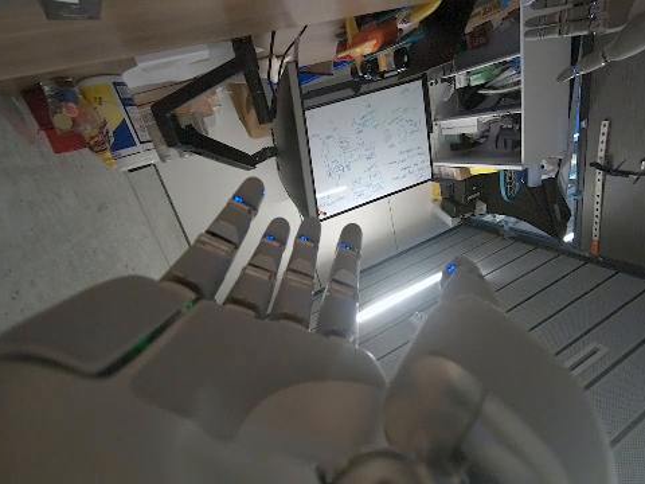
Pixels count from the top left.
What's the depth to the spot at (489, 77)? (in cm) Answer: That's 203 cm.
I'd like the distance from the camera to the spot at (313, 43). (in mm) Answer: Estimated at 999 mm.
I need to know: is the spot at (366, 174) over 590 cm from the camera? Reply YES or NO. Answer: NO.
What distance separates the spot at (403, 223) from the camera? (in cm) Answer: The spot at (403, 223) sits about 290 cm away.
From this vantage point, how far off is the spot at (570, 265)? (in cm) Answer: Roughly 215 cm.
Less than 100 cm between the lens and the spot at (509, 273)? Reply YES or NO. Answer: NO.
